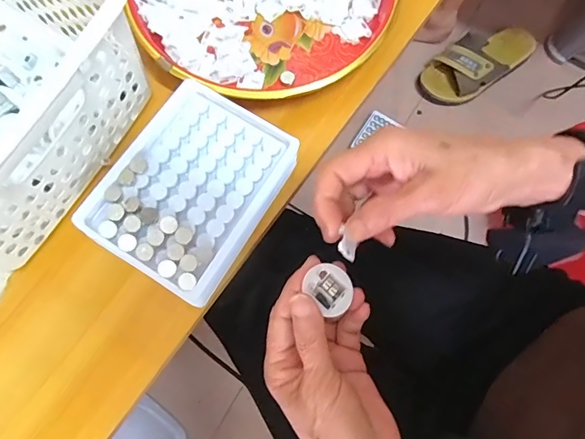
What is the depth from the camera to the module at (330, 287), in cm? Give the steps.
Edge pixels: (311, 267), (347, 310)
True size across the line of sight ≈ 3.6 cm
Apparent size = √((347 − 311)² + (310 − 267)²) = 56 px
Focal length ≈ 430 px
Distance = focal length × true size ÷ apparent size = 430 × 3.6 ÷ 56 = 27.6 cm
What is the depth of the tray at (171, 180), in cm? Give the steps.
Edge pixels: (240, 106), (135, 268)
True size across the line of sight ≈ 13.6 cm
Apparent size = √((240 − 135)² + (268 − 106)²) = 193 px
Distance = focal length × true size ÷ apparent size = 430 × 13.6 ÷ 193 = 30.3 cm
